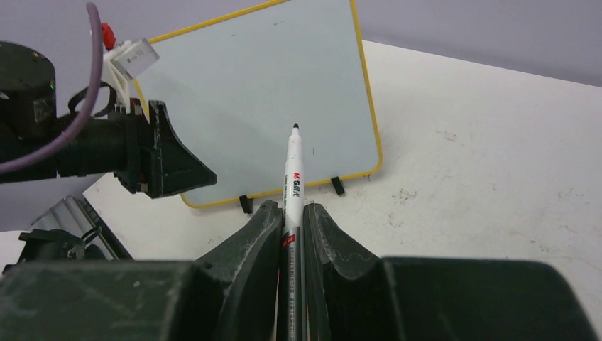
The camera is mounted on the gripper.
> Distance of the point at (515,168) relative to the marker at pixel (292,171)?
17.8 in
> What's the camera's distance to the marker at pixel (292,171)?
Maybe 6.1 in.
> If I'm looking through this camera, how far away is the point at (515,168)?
The point at (515,168) sits about 18.2 in away.
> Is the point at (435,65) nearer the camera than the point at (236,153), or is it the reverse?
The nearer one is the point at (236,153).
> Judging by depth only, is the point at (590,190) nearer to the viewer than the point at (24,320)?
No
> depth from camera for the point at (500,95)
Approximately 21.9 in.
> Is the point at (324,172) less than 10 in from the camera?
No
